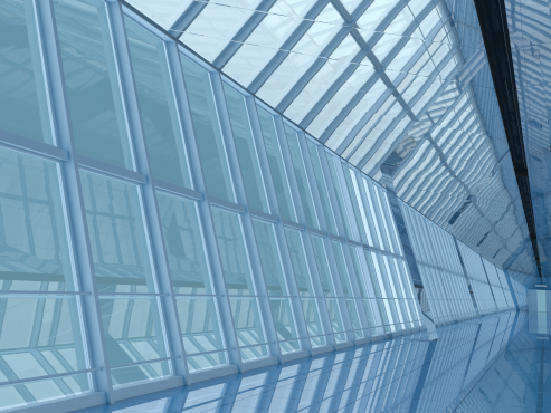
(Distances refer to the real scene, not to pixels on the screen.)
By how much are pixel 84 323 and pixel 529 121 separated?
7.58m

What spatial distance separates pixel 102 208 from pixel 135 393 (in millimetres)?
24984

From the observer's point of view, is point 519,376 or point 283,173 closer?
point 519,376

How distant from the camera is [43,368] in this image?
35.4 metres

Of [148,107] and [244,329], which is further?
[148,107]

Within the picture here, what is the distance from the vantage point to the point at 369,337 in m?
22.6

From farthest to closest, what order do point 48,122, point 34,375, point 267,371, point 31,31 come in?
point 31,31 > point 48,122 > point 34,375 > point 267,371

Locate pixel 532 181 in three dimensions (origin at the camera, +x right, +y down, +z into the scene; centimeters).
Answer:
(565, -59, 2116)

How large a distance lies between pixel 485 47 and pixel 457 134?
6569 millimetres

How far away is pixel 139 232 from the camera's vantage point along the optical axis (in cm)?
3246

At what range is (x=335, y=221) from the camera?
22.9 meters

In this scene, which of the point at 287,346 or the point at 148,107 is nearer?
the point at 287,346

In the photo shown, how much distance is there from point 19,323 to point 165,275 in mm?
26876

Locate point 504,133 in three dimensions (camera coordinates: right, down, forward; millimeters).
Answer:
(3601, -1156, 14968)

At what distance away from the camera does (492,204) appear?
28.9 m

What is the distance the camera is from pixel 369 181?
83.4ft

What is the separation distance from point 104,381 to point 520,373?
8.20 meters

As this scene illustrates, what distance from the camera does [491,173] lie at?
20.9 metres

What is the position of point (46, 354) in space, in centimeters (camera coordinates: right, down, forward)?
(-807, 501, 3531)

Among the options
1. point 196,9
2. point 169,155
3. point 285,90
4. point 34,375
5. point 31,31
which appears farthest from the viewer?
point 31,31

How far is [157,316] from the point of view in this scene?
30.8 m

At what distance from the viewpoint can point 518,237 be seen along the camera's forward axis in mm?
42106

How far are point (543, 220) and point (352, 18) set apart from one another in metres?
23.8
